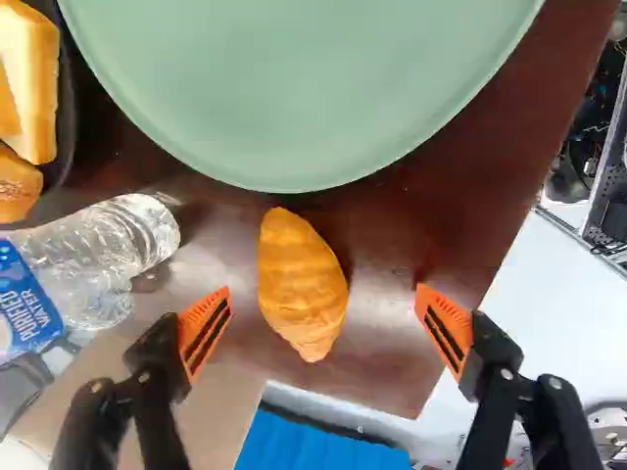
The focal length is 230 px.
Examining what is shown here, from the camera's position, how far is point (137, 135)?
177 mm

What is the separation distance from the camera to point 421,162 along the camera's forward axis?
0.138m

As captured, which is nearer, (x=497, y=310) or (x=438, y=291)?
(x=438, y=291)

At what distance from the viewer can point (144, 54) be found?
0.133m

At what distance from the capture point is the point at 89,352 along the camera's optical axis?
0.540 meters

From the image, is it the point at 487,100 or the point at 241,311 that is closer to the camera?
the point at 487,100

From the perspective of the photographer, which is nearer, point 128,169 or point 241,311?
point 128,169

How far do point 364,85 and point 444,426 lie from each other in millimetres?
1958

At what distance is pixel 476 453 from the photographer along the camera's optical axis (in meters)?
0.076

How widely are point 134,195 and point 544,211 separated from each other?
942mm

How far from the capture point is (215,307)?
0.155m

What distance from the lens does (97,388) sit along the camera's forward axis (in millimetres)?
99

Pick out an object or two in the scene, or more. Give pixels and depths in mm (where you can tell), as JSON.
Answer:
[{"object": "dark tray", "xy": [67, 118], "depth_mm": 170}, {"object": "croissant", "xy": [301, 283], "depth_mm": 156}, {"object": "clear water bottle", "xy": [98, 259]}, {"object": "empty green plate", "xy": [303, 88], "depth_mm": 126}]

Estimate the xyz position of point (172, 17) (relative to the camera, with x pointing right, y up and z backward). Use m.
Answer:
(-0.081, 0.124, -0.123)

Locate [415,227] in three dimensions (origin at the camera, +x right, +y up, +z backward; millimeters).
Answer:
(63, 11, -157)

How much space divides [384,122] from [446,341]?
12.9 cm

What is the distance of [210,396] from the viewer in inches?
19.28

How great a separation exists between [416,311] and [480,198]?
0.310 feet
